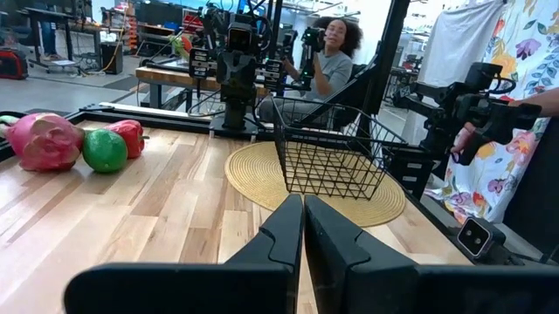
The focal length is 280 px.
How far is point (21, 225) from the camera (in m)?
0.332
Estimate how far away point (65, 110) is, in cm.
310.3
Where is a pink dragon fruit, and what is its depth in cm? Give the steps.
Pixel: (45, 139)
Endpoints: (42, 113), (42, 170)
Size in the image = 170 - 113 = 57 px
Physical size ~ 8.6 cm
Depth = focal length * physical size / size in the image = 280 * 8.6 / 57 = 42.2 cm
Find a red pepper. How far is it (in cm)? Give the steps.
Pixel: (127, 127)
Endpoints: (119, 121), (141, 150)
Size in the image = sqrt((141 - 119)**2 + (150 - 121)**2) = 36 px
Physical size ~ 6.6 cm
Depth = focal length * physical size / size in the image = 280 * 6.6 / 36 = 51.3 cm
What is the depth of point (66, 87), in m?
3.955
